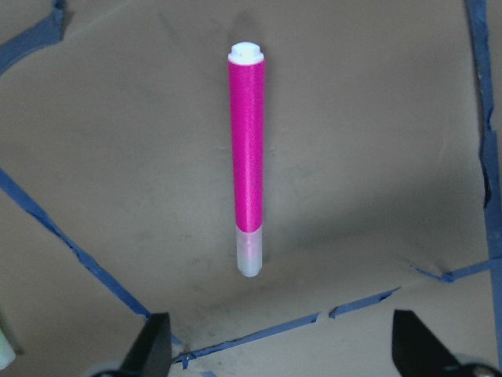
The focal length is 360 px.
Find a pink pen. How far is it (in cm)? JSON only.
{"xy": [246, 60], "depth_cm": 14.9}
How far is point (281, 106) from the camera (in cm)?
17.4
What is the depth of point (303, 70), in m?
0.16
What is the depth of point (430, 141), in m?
0.19
